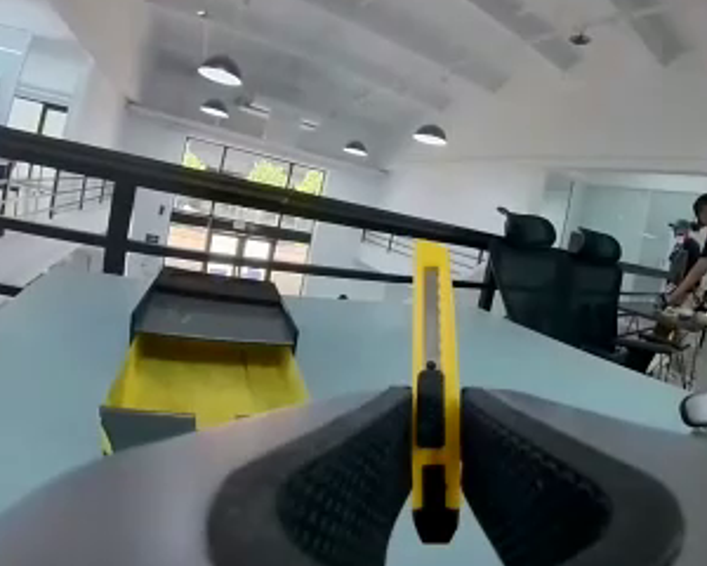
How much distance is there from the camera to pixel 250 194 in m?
1.016

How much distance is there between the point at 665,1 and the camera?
1.900 m

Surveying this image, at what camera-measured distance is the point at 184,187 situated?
3.121ft

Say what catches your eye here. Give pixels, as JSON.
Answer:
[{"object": "knife", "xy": [432, 385]}]

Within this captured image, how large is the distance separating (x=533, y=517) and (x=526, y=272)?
1375 mm

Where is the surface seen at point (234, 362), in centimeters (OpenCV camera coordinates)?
(-16.5, 11.0, 50.1)

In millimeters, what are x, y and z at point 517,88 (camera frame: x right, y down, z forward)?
(2587, -3156, 4779)

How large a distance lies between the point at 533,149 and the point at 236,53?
5164 millimetres

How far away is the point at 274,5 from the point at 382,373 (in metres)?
5.380

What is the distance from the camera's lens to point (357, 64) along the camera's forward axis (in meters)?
5.140

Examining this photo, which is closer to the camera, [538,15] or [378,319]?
[378,319]

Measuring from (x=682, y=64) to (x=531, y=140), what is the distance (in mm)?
2468

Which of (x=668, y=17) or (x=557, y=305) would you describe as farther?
(x=668, y=17)

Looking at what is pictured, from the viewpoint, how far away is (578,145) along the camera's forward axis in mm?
4104

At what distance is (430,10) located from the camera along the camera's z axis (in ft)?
12.072

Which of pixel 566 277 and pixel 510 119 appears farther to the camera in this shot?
pixel 510 119

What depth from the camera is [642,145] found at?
10.892 feet

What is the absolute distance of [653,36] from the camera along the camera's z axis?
7.986 ft
